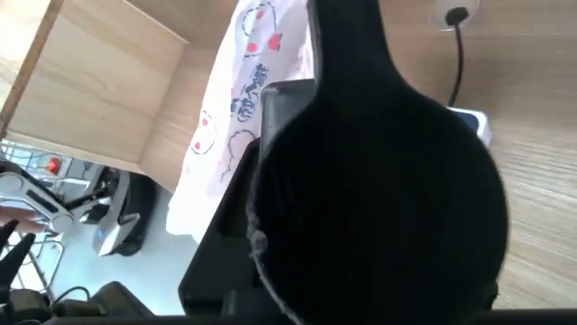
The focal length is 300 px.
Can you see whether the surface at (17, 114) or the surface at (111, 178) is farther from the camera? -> the surface at (111, 178)
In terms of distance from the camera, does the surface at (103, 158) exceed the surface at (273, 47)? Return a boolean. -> true
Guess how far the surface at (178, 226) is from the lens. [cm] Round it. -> 36 cm
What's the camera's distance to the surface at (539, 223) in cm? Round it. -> 27 cm
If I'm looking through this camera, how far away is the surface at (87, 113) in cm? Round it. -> 61 cm
